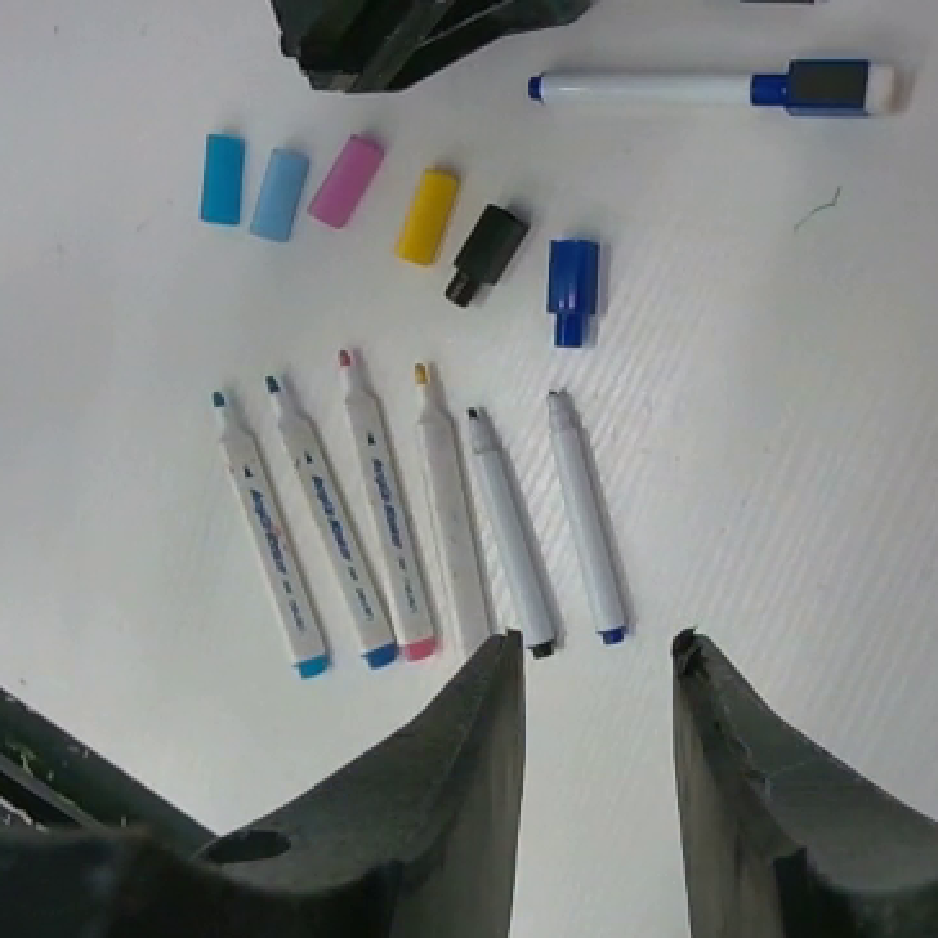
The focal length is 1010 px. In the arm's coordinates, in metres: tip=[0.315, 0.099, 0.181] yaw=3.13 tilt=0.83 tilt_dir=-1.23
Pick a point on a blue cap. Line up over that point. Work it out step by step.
Blue cap: at (573, 258)
Spot straight below the gripper: (793, 523)
Error right in the image ≈ -0.069 m
Error up in the image ≈ 0.081 m
Image right, in the arm's axes = (cos(yaw), sin(yaw)) = (cos(3.13), sin(3.13)) = (-1.000, 0.012)
Image up, in the arm's axes = (-sin(yaw), cos(yaw)) = (-0.012, -1.000)
Move = error right · image right + error up · image up = -0.069 · (-1.000, 0.012) + 0.081 · (-0.012, -1.000) = (0.068, -0.082) m
Goal = tip + move = (0.315, 0.099) + (0.068, -0.082) = (0.383, 0.017) m
Distance to move = √(0.068² + (-0.082)²) = 0.107 m
Already lined up (within 0.02 m)? 0.107 ≥ 0.02, so no
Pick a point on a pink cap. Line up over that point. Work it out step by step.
Pink cap: at (356, 168)
Spot straight below the gripper: (793, 523)
Error right in the image ≈ -0.148 m
Error up in the image ≈ 0.114 m
Image right, in the arm's axes = (cos(yaw), sin(yaw)) = (cos(3.13), sin(3.13)) = (-1.000, 0.012)
Image up, in the arm's axes = (-sin(yaw), cos(yaw)) = (-0.012, -1.000)
Move = error right · image right + error up · image up = -0.148 · (-1.000, 0.012) + 0.114 · (-0.012, -1.000) = (0.147, -0.116) m
Goal = tip + move = (0.315, 0.099) + (0.147, -0.116) = (0.462, -0.017) m
Distance to move = √(0.147² + (-0.116)²) = 0.187 m
Already lined up (within 0.02 m)? 0.187 ≥ 0.02, so no
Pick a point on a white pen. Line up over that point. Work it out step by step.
White pen: at (264, 519)
Spot straight below the gripper: (793, 523)
Error right in the image ≈ -0.192 m
Error up in the image ≈ -0.006 m
Image right, in the arm's axes = (cos(yaw), sin(yaw)) = (cos(3.13), sin(3.13)) = (-1.000, 0.012)
Image up, in the arm's axes = (-sin(yaw), cos(yaw)) = (-0.012, -1.000)
Move = error right · image right + error up · image up = -0.192 · (-1.000, 0.012) + (-0.006) · (-0.012, -1.000) = (0.192, 0.004) m
Goal = tip + move = (0.315, 0.099) + (0.192, 0.004) = (0.507, 0.103) m
Distance to move = √(0.192² + 0.004²) = 0.192 m
Already lined up (within 0.02 m)? 0.192 ≥ 0.02, so no
